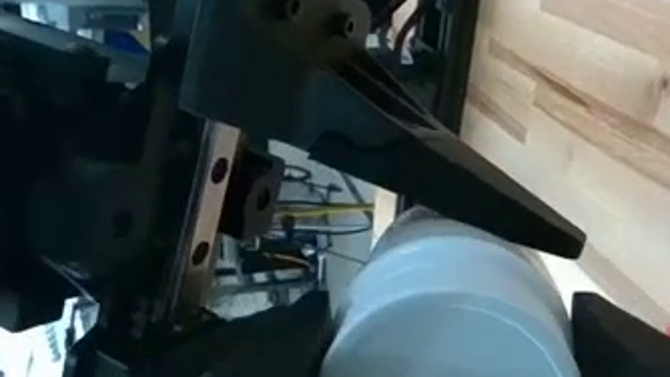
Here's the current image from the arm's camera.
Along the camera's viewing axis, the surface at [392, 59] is 52.1 centimeters out.
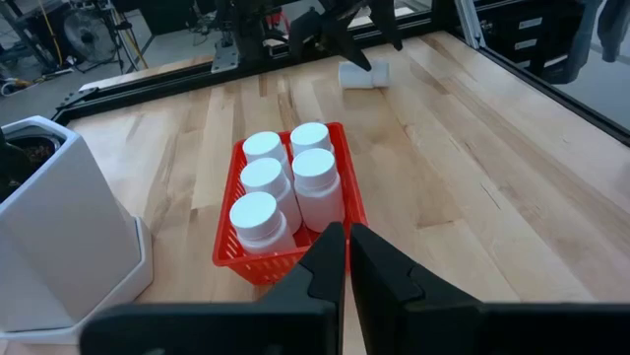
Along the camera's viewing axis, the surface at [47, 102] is 293.8 centimeters out.
